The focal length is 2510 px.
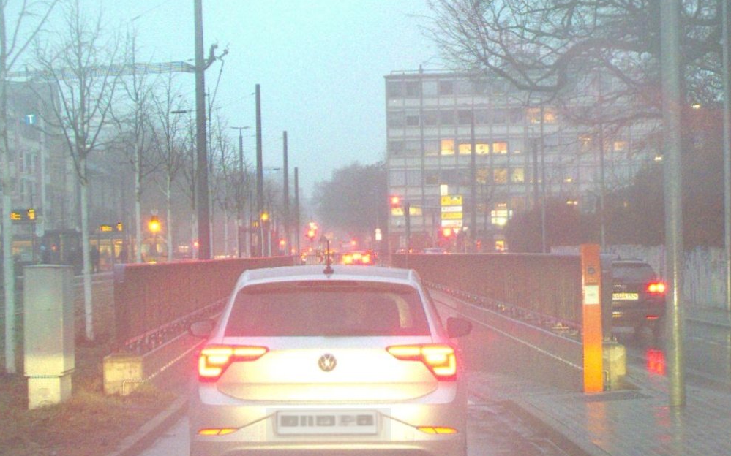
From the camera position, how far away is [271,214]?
1434cm

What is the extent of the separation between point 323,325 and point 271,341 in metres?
0.32

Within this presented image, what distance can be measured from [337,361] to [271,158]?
1.22 metres

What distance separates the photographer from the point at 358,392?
14338 millimetres

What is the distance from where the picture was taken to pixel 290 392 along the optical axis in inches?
566

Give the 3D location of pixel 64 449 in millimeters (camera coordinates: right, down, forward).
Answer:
(-2247, 1643, 18786)

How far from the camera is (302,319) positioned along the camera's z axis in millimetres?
14426

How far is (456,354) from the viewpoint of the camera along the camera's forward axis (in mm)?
14489

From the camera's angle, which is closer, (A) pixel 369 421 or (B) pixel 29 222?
(A) pixel 369 421

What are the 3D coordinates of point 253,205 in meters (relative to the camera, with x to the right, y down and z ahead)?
(-0.64, -0.13, 14.31)

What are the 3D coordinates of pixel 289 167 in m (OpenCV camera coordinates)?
(-0.44, -0.34, 14.41)

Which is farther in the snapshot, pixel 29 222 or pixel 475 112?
pixel 29 222

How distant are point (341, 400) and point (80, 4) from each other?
15861 mm

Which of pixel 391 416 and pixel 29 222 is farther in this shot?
pixel 29 222

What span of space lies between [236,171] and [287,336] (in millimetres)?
996

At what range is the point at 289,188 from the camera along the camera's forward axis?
14.4 metres

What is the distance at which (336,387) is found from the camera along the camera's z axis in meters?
14.4

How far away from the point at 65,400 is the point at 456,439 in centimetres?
1076

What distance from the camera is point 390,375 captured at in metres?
14.4

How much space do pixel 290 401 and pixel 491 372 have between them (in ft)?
3.83

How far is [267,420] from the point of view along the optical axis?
1433cm
